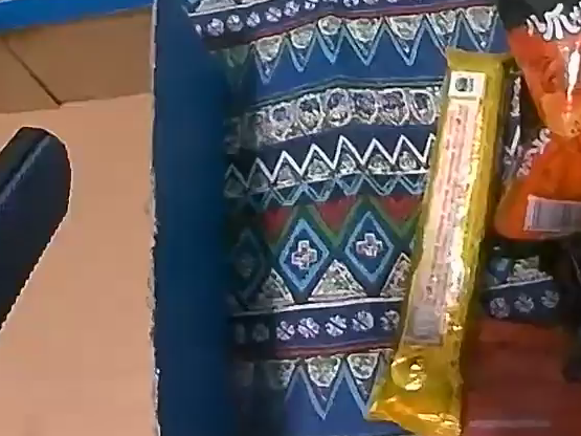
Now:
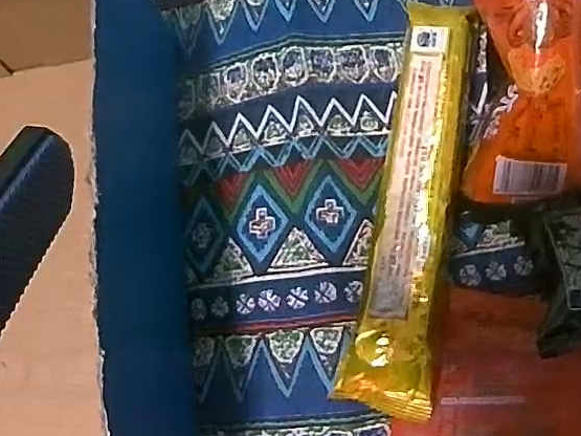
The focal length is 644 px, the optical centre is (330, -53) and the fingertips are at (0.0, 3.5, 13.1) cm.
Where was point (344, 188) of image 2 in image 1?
[383, 223]
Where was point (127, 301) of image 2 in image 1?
[172, 324]
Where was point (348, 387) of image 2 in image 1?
[382, 409]
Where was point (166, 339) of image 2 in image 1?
[208, 361]
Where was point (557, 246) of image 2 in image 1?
out of view
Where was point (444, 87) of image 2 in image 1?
[480, 130]
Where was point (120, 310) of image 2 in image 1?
[167, 333]
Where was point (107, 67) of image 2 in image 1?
[162, 105]
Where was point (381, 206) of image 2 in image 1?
[418, 241]
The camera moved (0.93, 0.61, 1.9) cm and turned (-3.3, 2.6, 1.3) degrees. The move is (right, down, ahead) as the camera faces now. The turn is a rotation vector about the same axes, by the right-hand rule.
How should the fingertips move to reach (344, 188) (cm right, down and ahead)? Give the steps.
Match in image 1: (383, 223)
Lens distortion: too large to triangulate
Depth: about 30.9 cm
Right of the camera: about 0.7 cm
Down from the camera: about 12.2 cm
From the fingertips = (right, down, depth) - fingertips = (0.7, 12.2, 30.9) - (0.0, 3.5, 13.1) = (0.7, 8.7, 17.8) cm
Is that point where the fingertips would close? no
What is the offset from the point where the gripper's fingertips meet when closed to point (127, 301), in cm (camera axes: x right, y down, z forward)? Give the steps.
Match in image 1: (172, 324)
Lens distortion: too large to triangulate
Depth: about 21.4 cm
Right of the camera: about -7.9 cm
Down from the camera: about 13.7 cm
From the fingertips = (right, down, depth) - fingertips = (-7.9, 13.7, 21.4) - (0.0, 3.5, 13.1) = (-7.9, 10.2, 8.3) cm
Is that point where the fingertips would close? no
